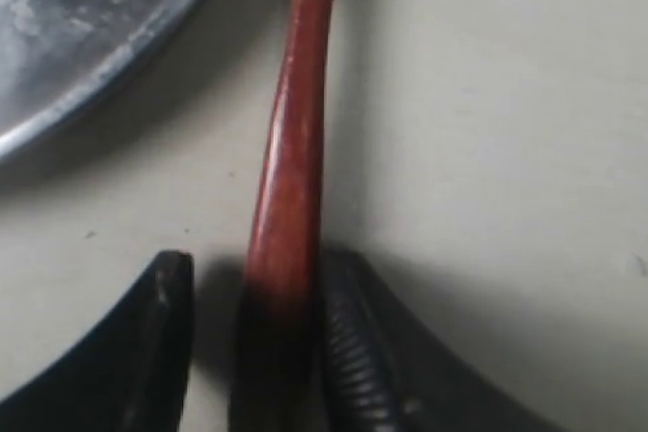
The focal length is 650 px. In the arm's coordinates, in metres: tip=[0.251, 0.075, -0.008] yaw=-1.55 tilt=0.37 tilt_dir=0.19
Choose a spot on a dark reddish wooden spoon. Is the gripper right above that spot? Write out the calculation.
Dark reddish wooden spoon: at (274, 348)
Going straight down, the gripper lands at: (262, 297)
Gap right in the image ≈ 0.003 m
Gap up in the image ≈ -0.009 m
Image right, in the arm's axes = (cos(yaw), sin(yaw)) = (cos(-1.55), sin(-1.55)) = (0.021, -1.000)
Image up, in the arm's axes = (-sin(yaw), cos(yaw)) = (1.000, 0.021)
Move = gap right · image right + gap up · image up = 0.003 · (0.021, -1.000) + (-0.009) · (1.000, 0.021) = (-0.009, -0.003) m
New position = tip + move = (0.251, 0.075) + (-0.009, -0.003) = (0.242, 0.072) m
Distance to move = √((-0.009)² + (-0.003)²) = 0.009 m
Lined up (within 0.02 m)? 0.009 < 0.02, so yes
